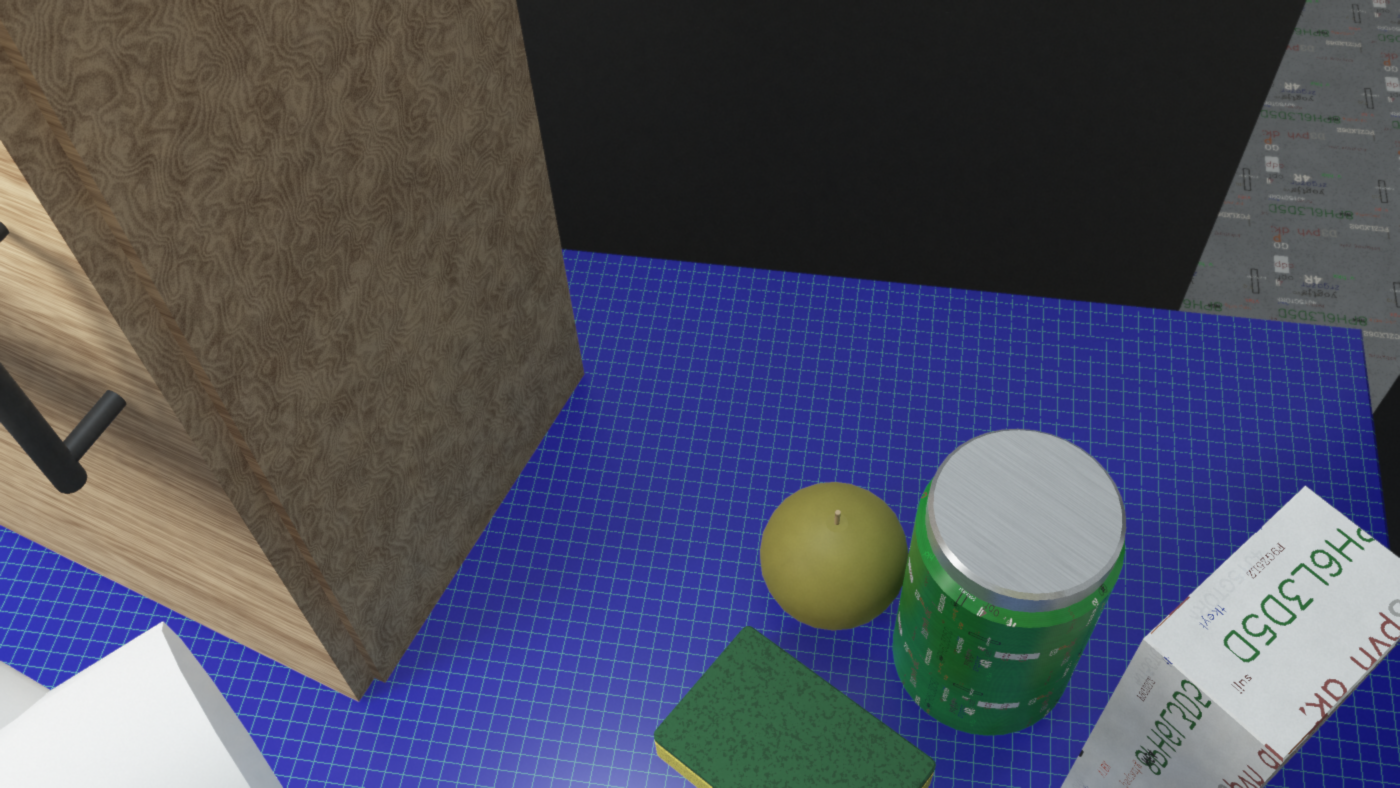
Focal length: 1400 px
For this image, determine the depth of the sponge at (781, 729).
64.2cm

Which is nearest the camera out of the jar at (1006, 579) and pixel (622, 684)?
The jar at (1006, 579)

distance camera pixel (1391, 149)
210.3cm

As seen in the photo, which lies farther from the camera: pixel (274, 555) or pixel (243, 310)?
Pixel (274, 555)

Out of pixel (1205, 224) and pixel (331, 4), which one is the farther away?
Pixel (1205, 224)

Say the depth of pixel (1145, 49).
106.6cm

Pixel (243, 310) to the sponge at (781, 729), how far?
31.5cm

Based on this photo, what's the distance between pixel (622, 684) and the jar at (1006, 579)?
22.1cm

